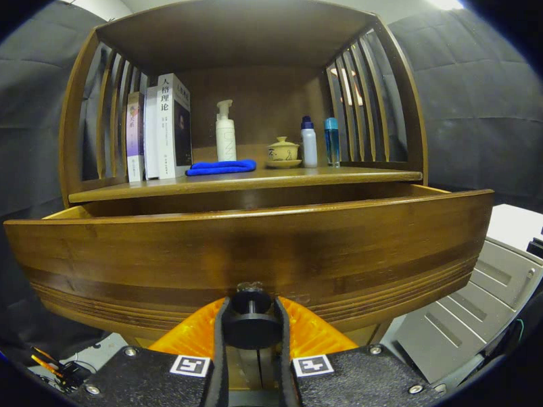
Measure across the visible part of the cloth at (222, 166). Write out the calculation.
Physical size ≈ 14.9 cm
Edge pixels: (187, 169), (256, 165)
Apparent size = √((256 − 187)² + (169 − 165)²) = 69 px
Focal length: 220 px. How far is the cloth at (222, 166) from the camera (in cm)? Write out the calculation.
Depth = focal length × physical size ÷ apparent size = 220 × 14.9 ÷ 69 = 47.5 cm
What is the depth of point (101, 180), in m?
0.337
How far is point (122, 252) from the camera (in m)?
0.139
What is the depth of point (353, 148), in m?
0.497
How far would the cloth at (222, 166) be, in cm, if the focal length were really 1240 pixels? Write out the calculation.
Depth = focal length × physical size ÷ apparent size = 1240 × 14.9 ÷ 69 = 267.8 cm
